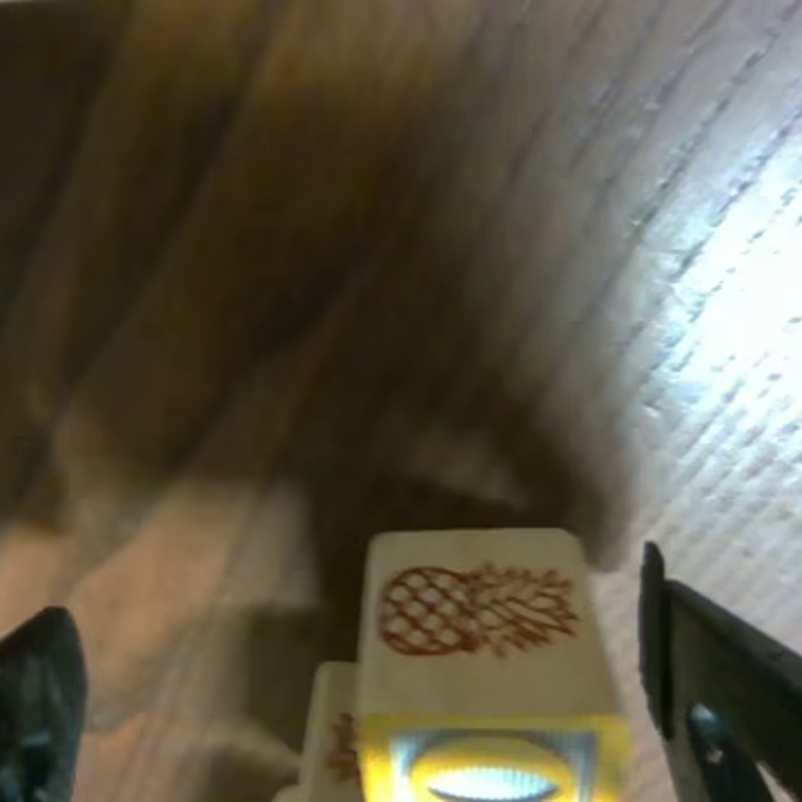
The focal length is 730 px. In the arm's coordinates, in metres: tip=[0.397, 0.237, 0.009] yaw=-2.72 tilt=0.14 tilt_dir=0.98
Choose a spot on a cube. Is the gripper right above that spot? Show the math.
Cube: pixel (491, 716)
Going straight down, the gripper lands at: (360, 573)
Offset right in the image ≈ 0.017 m
Offset up in the image ≈ 0.009 m, after correcting for the viewing angle (in raw pixels, the point is below the landing spot)
Image right, in the arm's axes = (cos(yaw), sin(yaw)) = (cos(-2.72), sin(-2.72)) = (-0.912, -0.409)
Image up, in the arm's axes = (-sin(yaw), cos(yaw)) = (0.409, -0.912)
Move = offset right * image right + offset up * image up = 0.017 * (-0.912, -0.409) + 0.009 * (0.409, -0.912) = (-0.012, -0.015) m
New position = tip + move = (0.397, 0.237) + (-0.012, -0.015) = (0.385, 0.222) m
Distance to move = sqrt((-0.012)^2 + (-0.015)^2) = 0.019 m
Lined up (within 0.02 m)? 0.019 < 0.02, so yes
